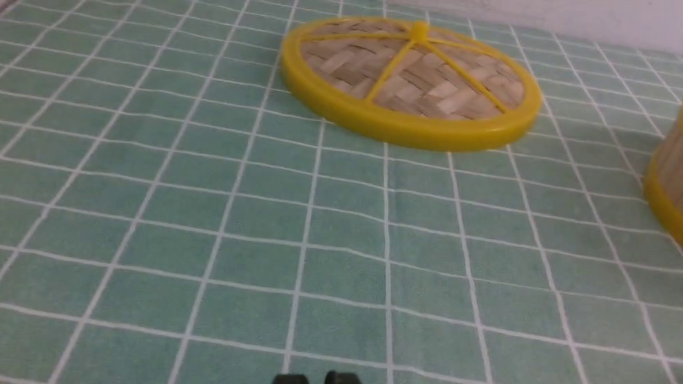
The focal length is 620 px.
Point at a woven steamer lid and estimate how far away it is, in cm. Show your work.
Pixel: (397, 78)
Opposite edges: (283, 54), (537, 111)
Apparent size = sqrt((537 - 283)^2 + (111 - 54)^2) = 260 px
Physical size: about 21.1 cm
Distance from the camera = focal length * physical size / apparent size = 620 * 21.1 / 260 = 50.3 cm
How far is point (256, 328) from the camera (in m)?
0.303
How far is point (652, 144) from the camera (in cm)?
52.6
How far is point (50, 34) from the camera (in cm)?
53.5
